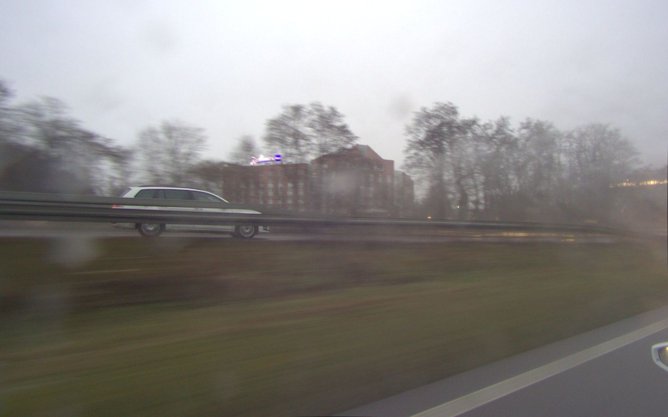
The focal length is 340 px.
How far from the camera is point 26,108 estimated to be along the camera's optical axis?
36.4m

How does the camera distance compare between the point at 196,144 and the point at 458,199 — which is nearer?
the point at 196,144

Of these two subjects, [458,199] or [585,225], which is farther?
[458,199]

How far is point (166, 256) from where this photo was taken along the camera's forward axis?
6752 mm

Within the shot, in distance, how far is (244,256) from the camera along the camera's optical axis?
292 inches

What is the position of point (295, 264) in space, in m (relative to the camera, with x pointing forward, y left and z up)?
(7.52, 0.91, -1.13)

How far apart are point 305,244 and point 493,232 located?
23.4 ft

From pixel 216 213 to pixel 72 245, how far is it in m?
2.78

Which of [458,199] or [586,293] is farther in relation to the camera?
[458,199]

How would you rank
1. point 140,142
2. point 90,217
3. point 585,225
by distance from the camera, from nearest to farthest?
point 90,217 < point 585,225 < point 140,142

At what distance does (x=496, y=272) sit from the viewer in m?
9.14

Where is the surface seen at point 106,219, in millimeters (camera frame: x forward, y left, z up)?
(7318, 4902, -170)

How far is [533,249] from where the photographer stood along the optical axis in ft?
39.8

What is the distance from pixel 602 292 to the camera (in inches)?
261

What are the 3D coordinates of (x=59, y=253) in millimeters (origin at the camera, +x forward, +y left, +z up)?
(6154, 4973, -735)

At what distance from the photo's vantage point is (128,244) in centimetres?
692

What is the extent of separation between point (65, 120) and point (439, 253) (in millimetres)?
42675

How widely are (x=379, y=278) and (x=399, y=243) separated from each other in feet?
7.27

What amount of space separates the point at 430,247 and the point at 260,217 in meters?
5.16

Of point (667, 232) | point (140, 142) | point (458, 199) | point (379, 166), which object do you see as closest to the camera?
point (667, 232)

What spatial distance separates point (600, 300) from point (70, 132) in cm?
4282

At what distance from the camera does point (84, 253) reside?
635 centimetres

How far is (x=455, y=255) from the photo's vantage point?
10031mm
